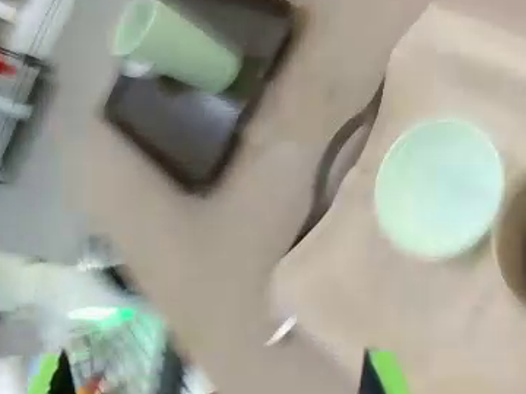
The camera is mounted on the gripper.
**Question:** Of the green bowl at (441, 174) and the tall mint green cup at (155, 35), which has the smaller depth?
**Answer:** green bowl

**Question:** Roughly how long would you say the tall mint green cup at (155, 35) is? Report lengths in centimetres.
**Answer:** 17.3

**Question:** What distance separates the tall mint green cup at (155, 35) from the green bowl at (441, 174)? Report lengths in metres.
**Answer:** 0.374

